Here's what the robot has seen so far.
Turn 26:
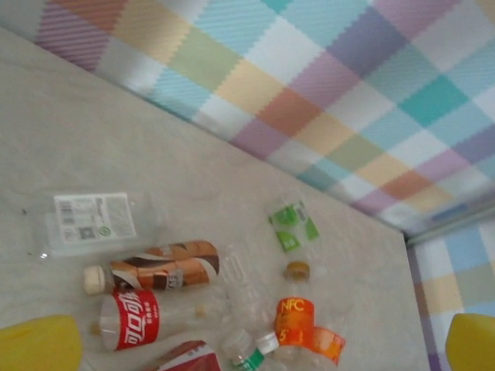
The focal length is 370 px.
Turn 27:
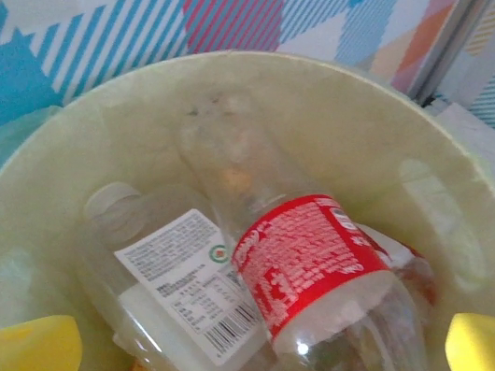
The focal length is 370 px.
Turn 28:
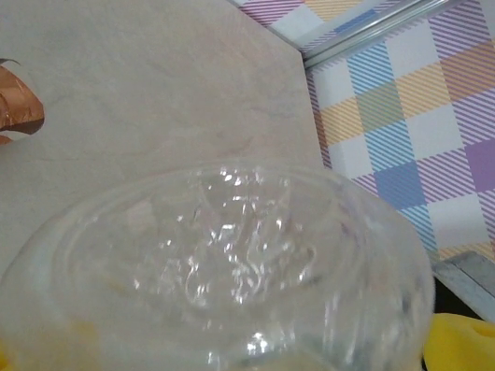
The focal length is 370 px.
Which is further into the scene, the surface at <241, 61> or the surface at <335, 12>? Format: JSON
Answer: {"estimate": "surface at <335, 12>"}
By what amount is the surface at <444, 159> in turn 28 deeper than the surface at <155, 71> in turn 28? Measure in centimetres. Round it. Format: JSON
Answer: {"estimate_cm": 23}
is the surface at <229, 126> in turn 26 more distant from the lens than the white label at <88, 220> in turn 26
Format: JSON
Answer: {"estimate": true}
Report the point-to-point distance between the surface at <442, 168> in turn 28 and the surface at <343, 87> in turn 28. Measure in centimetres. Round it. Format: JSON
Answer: {"estimate_cm": 28}
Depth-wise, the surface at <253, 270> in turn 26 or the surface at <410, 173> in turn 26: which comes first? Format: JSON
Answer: {"estimate": "surface at <253, 270> in turn 26"}
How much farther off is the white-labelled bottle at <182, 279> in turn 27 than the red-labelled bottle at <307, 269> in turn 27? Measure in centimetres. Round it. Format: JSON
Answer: {"estimate_cm": 5}
